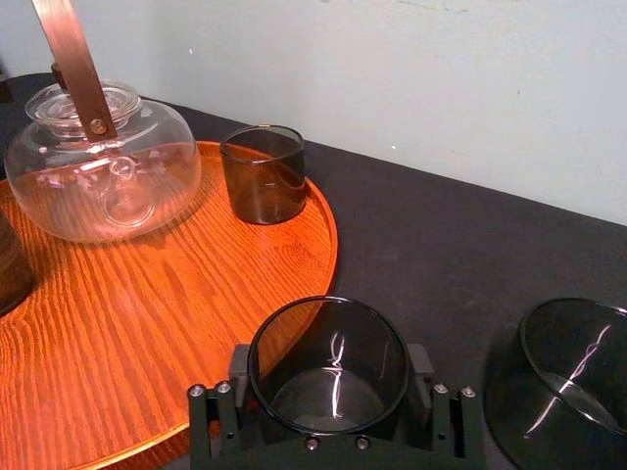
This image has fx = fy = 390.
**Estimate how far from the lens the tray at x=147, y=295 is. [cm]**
Close to 25.9 cm.

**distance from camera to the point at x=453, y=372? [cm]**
I'd say 21.1 cm.

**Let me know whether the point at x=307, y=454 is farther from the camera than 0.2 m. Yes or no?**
No.

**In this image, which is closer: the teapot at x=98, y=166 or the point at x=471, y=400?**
the point at x=471, y=400

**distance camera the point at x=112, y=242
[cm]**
Looks like 30.4 cm.

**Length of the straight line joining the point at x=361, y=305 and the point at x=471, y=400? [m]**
roughly 0.061 m

